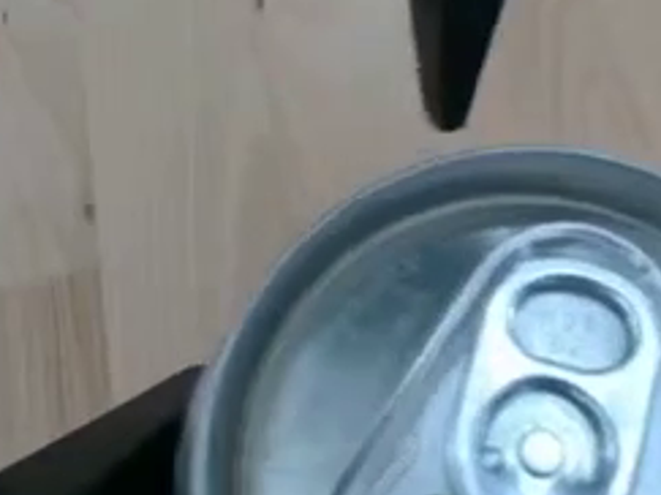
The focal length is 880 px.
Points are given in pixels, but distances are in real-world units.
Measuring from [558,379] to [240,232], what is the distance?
0.500 ft

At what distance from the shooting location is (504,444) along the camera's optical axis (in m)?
0.07

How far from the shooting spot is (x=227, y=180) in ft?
0.74

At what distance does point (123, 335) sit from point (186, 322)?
1.4cm

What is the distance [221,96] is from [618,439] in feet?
0.60

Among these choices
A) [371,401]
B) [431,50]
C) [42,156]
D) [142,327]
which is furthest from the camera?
[42,156]

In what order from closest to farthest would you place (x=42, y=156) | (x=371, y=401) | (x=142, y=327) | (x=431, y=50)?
(x=371, y=401), (x=431, y=50), (x=142, y=327), (x=42, y=156)

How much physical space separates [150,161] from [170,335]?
0.157 feet

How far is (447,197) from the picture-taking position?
0.277ft

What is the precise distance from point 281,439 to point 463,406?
16 millimetres

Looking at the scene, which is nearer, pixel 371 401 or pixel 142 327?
pixel 371 401

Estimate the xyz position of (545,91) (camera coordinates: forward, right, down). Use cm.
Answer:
(22.8, 5.7, -4.1)

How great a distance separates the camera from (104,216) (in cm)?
22.4

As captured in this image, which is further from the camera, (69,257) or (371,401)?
(69,257)

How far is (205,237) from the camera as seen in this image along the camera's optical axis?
219mm

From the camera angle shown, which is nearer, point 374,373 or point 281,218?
point 374,373

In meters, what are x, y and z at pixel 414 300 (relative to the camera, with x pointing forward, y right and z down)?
(0.081, 0.008, 0.005)

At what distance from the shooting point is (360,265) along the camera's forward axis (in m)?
0.08

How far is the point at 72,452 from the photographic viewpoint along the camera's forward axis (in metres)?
0.08

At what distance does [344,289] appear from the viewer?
0.271 feet

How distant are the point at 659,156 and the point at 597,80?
0.03 m

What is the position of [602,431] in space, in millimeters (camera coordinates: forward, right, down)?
(71, 22, 15)

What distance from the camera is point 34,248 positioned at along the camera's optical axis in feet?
0.73
